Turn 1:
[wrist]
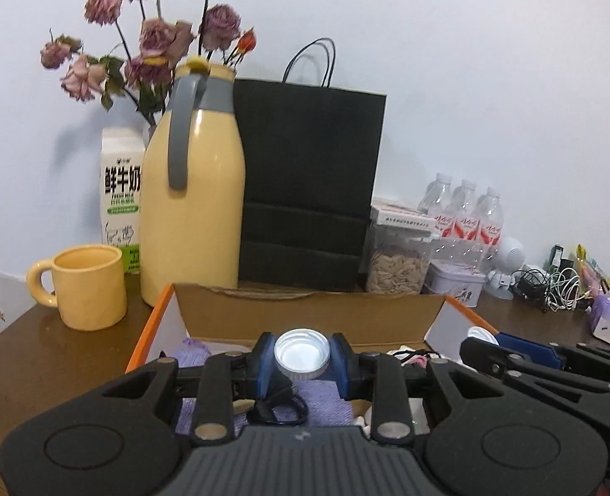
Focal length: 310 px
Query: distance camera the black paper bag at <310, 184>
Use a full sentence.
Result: From the look of it, the black paper bag at <310, 184> is 18.7 inches from the camera.
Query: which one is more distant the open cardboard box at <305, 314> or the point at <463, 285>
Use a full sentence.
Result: Comparing how far the open cardboard box at <305, 314> and the point at <463, 285> are from the camera, the farther is the point at <463, 285>.
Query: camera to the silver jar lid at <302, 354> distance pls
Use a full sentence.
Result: The range from the camera to the silver jar lid at <302, 354> is 5.2 inches.
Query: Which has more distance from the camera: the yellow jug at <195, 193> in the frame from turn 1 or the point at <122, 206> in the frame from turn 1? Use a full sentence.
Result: Of the point at <122, 206> in the frame from turn 1 and the yellow jug at <195, 193> in the frame from turn 1, the more distant from the viewpoint is the point at <122, 206> in the frame from turn 1.
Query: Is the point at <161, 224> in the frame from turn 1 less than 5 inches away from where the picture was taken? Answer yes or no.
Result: no
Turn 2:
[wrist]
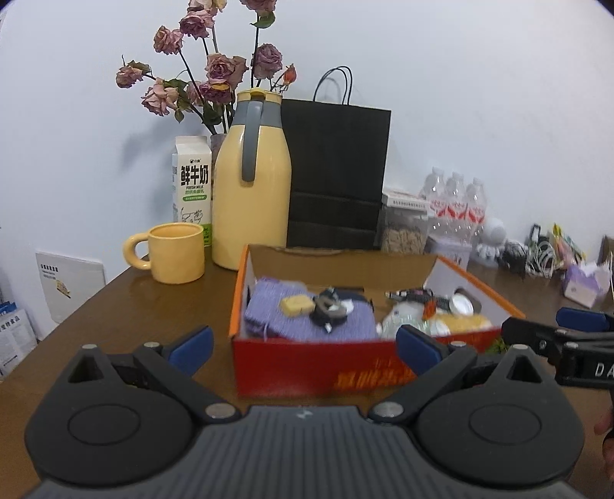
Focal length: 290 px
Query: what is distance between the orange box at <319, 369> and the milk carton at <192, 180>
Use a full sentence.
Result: In the real scene, the orange box at <319, 369> and the milk carton at <192, 180> are separated by 17.8 inches, point to point.
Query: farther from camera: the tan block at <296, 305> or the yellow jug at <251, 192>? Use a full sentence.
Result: For the tan block at <296, 305> versus the yellow jug at <251, 192>, the deeper object is the yellow jug.
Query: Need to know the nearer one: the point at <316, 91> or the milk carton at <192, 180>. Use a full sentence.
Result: In the depth comparison of the point at <316, 91> and the milk carton at <192, 180>, the closer one is the milk carton at <192, 180>.
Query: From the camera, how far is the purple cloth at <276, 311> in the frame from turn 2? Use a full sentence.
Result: Relative to the camera, the purple cloth at <276, 311> in the frame from turn 2 sits at a depth of 11.3 inches.
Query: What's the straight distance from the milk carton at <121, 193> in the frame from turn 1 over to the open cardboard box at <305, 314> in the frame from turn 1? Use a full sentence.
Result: The estimated distance from the open cardboard box at <305, 314> in the frame from turn 1 to the milk carton at <121, 193> in the frame from turn 1 is 12.9 inches.
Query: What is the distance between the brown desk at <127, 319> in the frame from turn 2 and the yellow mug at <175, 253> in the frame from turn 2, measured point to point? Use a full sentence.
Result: The actual distance between the brown desk at <127, 319> in the frame from turn 2 and the yellow mug at <175, 253> in the frame from turn 2 is close to 5.0 inches.
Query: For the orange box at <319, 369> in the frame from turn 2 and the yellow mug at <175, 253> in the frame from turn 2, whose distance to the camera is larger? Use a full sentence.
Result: Measured from the camera, the farther of the orange box at <319, 369> in the frame from turn 2 and the yellow mug at <175, 253> in the frame from turn 2 is the yellow mug.
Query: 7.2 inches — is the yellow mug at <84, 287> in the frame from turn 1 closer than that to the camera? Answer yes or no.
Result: no
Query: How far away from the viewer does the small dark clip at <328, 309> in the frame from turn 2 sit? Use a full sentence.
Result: Measured from the camera, the small dark clip at <328, 309> in the frame from turn 2 is 11.9 inches away.
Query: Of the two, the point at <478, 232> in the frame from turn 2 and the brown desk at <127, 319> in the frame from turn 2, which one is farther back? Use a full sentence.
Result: In terms of distance to the camera, between the point at <478, 232> in the frame from turn 2 and the brown desk at <127, 319> in the frame from turn 2 the larger belongs to the point at <478, 232> in the frame from turn 2.
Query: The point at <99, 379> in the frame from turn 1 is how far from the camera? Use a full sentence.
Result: From the lens, the point at <99, 379> in the frame from turn 1 is about 8.9 inches away.
